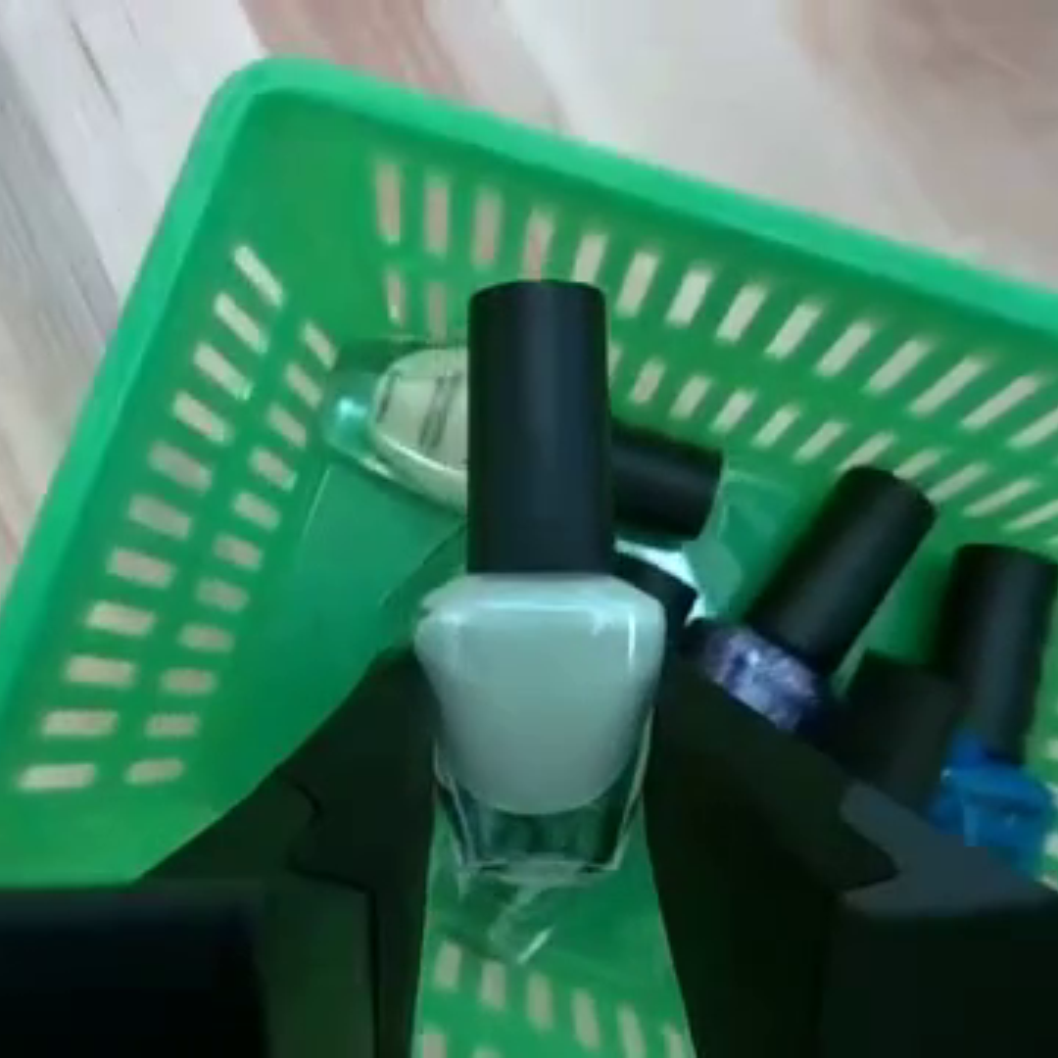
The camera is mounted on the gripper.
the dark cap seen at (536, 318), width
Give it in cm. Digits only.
1.5

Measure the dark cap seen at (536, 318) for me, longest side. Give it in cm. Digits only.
3.0

